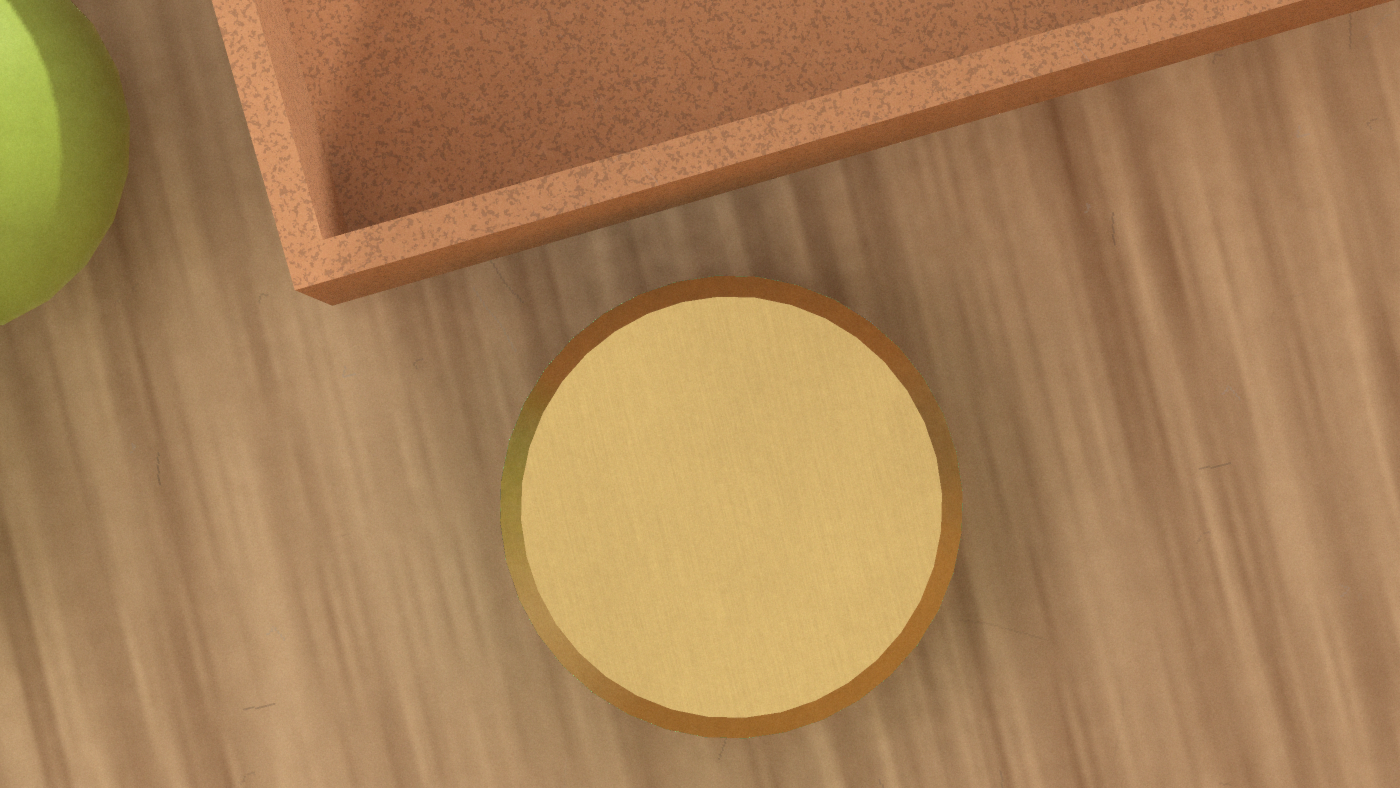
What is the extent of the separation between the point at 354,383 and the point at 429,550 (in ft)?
0.115

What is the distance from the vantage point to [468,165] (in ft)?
2.630

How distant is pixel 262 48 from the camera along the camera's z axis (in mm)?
730

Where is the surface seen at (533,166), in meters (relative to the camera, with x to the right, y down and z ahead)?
(-0.032, -0.043, 0.802)

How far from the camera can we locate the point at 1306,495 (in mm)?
804

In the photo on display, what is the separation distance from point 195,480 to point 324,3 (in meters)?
0.094

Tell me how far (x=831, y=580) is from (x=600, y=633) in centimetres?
4.3

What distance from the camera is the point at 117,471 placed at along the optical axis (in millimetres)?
804

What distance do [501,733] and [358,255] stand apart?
11.7cm

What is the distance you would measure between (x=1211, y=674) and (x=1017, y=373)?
6.8 centimetres

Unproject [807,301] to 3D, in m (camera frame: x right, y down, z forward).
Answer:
(0.020, -0.017, 0.771)

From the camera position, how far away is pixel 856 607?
0.768 m

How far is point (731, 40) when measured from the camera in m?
0.802

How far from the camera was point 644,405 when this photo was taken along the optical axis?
76.9 cm

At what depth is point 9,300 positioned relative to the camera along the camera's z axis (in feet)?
2.491

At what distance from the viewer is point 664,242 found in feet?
2.639

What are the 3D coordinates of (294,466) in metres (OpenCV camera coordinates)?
(-0.077, 0.014, 0.804)

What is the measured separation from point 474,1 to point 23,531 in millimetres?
133
